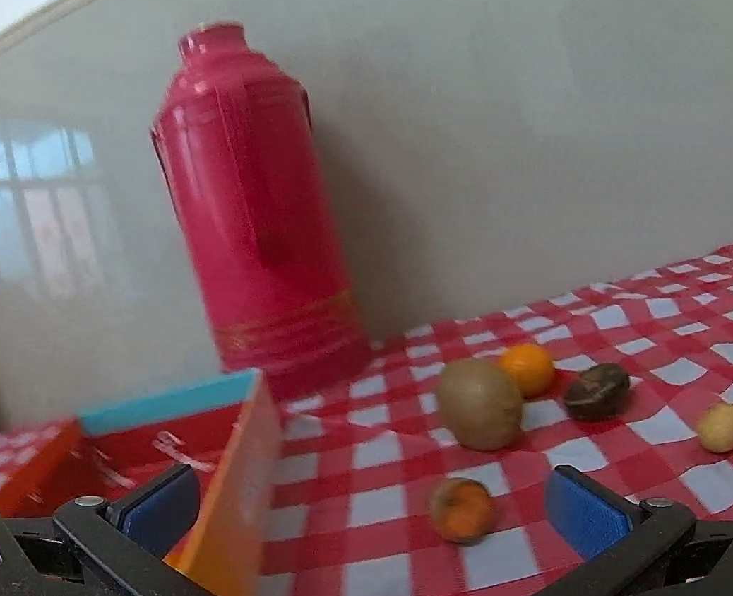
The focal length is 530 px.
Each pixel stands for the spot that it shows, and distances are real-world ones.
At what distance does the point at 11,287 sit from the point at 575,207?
0.743 m

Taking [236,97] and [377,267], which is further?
[377,267]

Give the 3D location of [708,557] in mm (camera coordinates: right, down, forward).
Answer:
(63, 46, 73)

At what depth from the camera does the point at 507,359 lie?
35.3 cm

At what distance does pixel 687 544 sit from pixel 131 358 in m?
0.656

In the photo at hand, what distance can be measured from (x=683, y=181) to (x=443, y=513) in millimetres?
574

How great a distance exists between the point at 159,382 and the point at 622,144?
64.6cm

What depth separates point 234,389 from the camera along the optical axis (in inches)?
14.88

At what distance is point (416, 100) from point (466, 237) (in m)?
0.167

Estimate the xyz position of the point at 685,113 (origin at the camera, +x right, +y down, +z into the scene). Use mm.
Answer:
(407, -247, 561)

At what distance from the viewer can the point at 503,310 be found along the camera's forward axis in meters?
0.606

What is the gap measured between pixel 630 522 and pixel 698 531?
14mm

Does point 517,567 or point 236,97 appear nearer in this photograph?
point 517,567

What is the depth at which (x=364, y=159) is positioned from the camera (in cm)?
58.3

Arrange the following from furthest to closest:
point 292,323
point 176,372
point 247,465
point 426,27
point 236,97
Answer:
1. point 176,372
2. point 426,27
3. point 292,323
4. point 236,97
5. point 247,465

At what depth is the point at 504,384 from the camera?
287 millimetres

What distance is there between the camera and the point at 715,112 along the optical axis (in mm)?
559

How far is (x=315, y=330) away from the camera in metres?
0.467

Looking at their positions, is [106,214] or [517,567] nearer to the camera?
[517,567]

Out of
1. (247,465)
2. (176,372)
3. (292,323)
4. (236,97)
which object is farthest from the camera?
(176,372)

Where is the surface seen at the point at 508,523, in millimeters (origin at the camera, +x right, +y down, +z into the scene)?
(67, 105, 225)

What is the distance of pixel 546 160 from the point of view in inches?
22.76

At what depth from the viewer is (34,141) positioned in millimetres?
581
